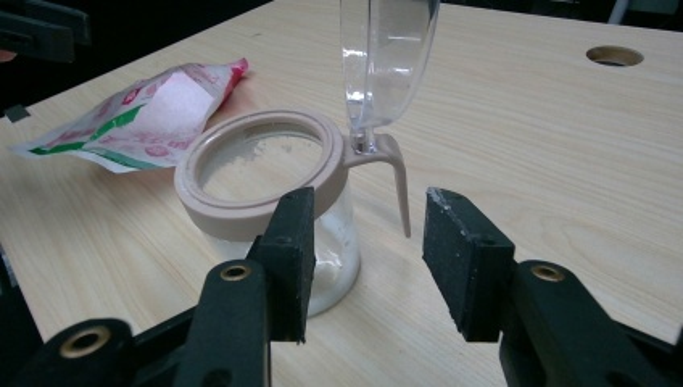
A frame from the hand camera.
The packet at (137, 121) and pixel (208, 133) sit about 131 mm from each other.
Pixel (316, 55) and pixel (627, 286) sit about 397 mm from each other.
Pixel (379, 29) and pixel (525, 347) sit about 87 mm from each other.
